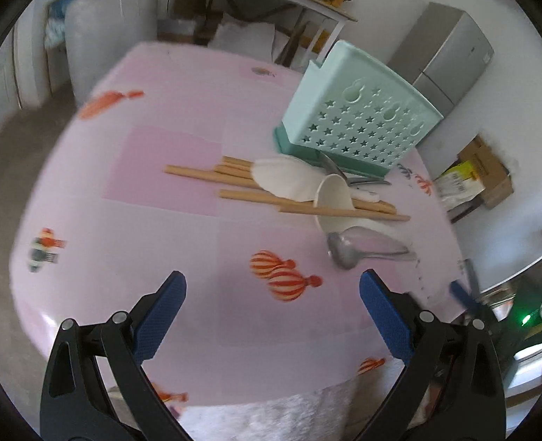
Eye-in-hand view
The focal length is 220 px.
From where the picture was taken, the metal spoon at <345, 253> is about 185 mm away.
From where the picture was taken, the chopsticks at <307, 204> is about 184 mm away.
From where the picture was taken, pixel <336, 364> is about 135 mm away.
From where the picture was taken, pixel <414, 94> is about 158 mm away.
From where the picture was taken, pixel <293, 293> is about 155 mm away.
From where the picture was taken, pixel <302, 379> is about 121 mm away.
